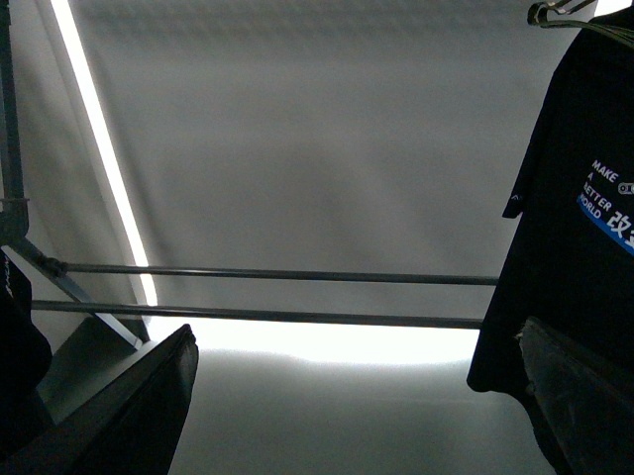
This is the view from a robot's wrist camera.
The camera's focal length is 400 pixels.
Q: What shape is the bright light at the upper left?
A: A long, thin strip
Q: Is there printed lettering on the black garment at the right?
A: Yes, there is.
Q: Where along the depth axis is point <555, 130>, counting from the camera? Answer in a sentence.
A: Point <555, 130> is at a depth of 64.7 centimetres.
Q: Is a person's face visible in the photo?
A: No, there isn't one.
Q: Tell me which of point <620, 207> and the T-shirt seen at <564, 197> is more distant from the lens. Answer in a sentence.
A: Between point <620, 207> and the T-shirt seen at <564, 197>, the greater distance from the camera belongs to the T-shirt seen at <564, 197>.
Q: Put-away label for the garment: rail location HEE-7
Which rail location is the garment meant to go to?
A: HEE-7
